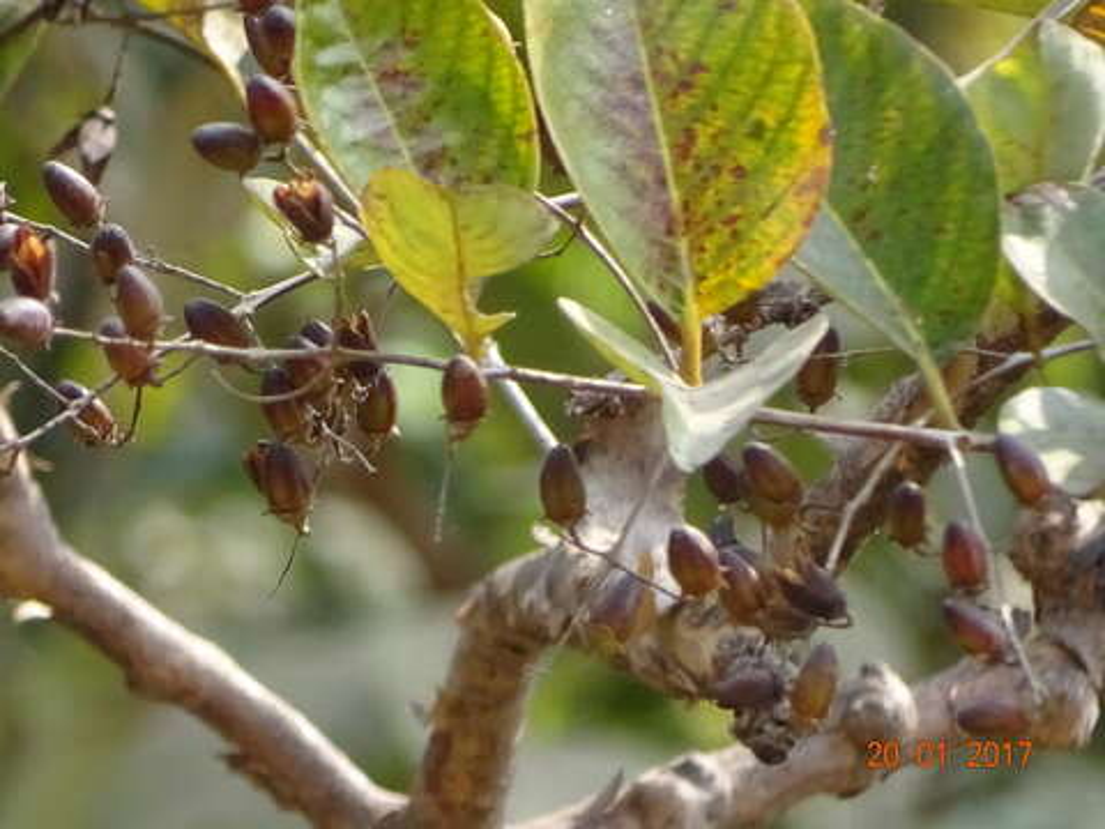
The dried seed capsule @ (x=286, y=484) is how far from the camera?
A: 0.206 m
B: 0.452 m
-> B
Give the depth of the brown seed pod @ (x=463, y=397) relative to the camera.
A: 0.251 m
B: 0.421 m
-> B
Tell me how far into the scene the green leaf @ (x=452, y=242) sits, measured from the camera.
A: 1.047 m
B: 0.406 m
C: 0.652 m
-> B
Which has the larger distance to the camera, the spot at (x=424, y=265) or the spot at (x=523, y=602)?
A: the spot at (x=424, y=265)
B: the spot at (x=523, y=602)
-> B
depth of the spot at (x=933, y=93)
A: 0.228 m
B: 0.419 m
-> B
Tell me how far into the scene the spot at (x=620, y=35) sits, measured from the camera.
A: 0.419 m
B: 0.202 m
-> A
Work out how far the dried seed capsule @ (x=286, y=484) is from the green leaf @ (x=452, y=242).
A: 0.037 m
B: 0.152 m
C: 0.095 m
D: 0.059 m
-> D
